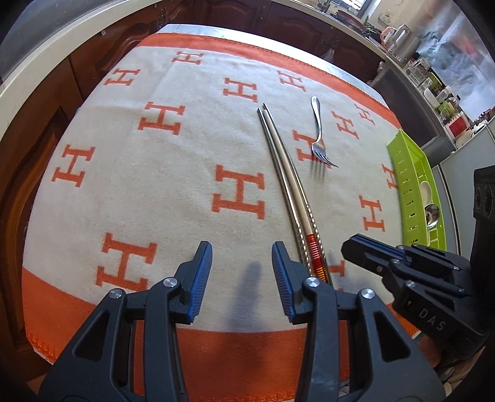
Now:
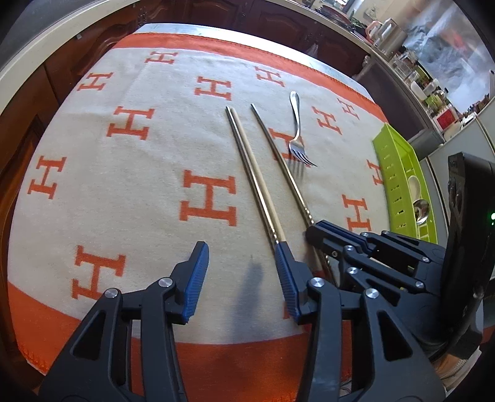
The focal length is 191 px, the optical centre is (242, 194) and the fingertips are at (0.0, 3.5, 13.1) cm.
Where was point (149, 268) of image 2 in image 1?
[181, 256]
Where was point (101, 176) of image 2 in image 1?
[132, 167]
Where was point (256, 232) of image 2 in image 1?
[282, 225]
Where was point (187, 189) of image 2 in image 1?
[218, 183]
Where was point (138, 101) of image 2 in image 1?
[167, 98]
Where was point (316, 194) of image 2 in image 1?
[336, 193]
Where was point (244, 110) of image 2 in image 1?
[270, 112]
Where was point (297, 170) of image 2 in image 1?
[319, 170]
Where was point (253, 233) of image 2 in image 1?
[279, 226]
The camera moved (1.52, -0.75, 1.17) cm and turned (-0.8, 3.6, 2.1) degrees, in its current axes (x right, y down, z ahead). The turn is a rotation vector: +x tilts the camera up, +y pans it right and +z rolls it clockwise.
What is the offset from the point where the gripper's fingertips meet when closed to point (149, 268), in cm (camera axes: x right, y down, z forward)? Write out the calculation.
Match in image 1: (181, 256)
Lens distortion: too large to triangulate
Estimated depth ≈ 12.7 cm
Right of the camera ≈ -7.2 cm
Down from the camera ≈ 5.7 cm
From the fingertips = (right, down, depth) - fingertips = (-7.2, 5.7, 12.7) - (0.0, 3.5, 13.1) = (-7.2, 2.2, -0.4) cm
Between the fingers? no
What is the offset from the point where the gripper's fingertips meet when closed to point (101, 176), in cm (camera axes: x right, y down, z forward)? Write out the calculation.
Match in image 1: (132, 167)
Lens distortion: too large to triangulate
Estimated depth ≈ 14.0 cm
Right of the camera ≈ -13.0 cm
Down from the camera ≈ -1.7 cm
From the fingertips = (right, down, depth) - fingertips = (-13.0, -1.7, 14.0) - (0.0, 3.5, 13.1) = (-13.0, -5.2, 0.9) cm
Between the fingers? no
